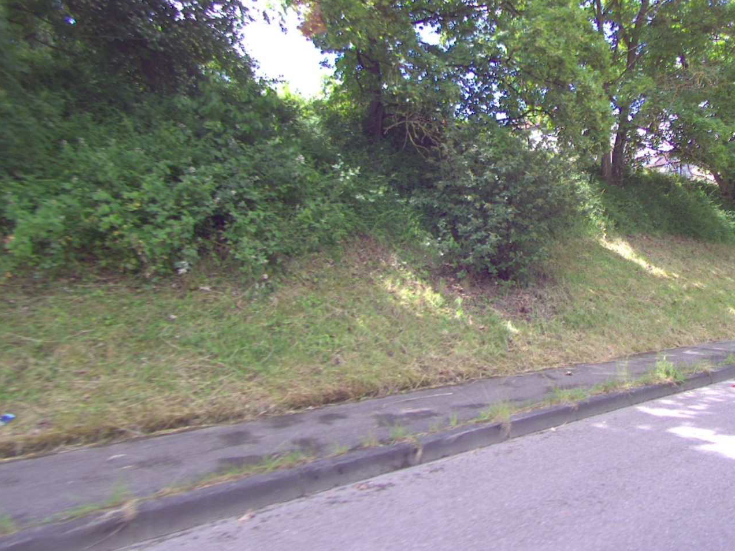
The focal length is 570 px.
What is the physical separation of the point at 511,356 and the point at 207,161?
5.11 m

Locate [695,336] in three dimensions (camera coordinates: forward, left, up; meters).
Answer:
(10.03, -6.08, -1.10)

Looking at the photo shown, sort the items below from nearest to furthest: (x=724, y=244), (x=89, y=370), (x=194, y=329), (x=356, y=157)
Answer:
(x=89, y=370) < (x=194, y=329) < (x=356, y=157) < (x=724, y=244)

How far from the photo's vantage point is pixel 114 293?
6.92 metres

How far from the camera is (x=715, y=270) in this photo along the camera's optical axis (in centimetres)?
1536

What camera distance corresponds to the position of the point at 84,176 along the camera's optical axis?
7536 millimetres

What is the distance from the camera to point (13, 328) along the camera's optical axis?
5914 millimetres

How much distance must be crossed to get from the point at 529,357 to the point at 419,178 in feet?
20.9

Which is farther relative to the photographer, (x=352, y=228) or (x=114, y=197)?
(x=352, y=228)

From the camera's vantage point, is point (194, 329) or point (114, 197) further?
point (114, 197)

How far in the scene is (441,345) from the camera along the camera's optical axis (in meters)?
7.60

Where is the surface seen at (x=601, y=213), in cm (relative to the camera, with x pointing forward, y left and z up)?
(1624, -690, 176)

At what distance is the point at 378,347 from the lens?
23.4 feet

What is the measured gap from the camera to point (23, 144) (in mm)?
7582

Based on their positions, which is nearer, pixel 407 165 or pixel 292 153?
pixel 292 153

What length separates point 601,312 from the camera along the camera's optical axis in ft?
33.6

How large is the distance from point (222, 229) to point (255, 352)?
2201 mm

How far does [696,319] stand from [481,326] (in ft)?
17.7

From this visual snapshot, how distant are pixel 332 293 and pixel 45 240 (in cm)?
348

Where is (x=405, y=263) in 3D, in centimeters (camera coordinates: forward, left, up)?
(987, -68, 20)

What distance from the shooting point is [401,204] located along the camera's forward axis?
11.5 m

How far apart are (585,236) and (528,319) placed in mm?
6444

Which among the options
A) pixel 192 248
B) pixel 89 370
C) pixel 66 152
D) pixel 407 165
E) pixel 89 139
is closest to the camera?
pixel 89 370
